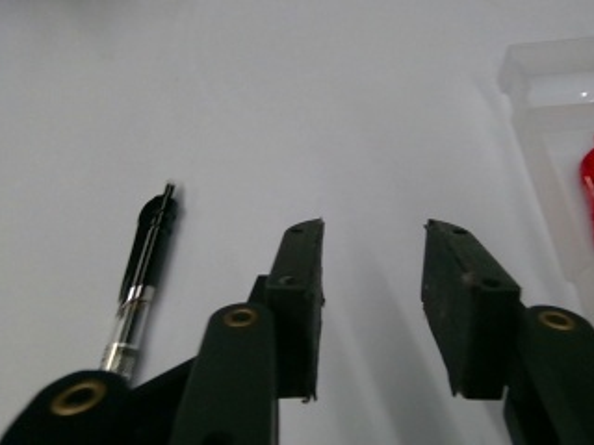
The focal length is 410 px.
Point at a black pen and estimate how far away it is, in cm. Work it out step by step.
Location: (158, 216)
Edge pixels: (124, 275), (156, 283)
Size in the image = √((156 - 124)² + (283 - 275)²) = 33 px
Actual size ≈ 1.4 cm
Distance from the camera = focal length × actual size / size in the image = 410 × 1.4 / 33 = 17.4 cm
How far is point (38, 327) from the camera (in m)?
0.17
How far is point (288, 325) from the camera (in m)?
0.07
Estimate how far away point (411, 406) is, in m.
0.15
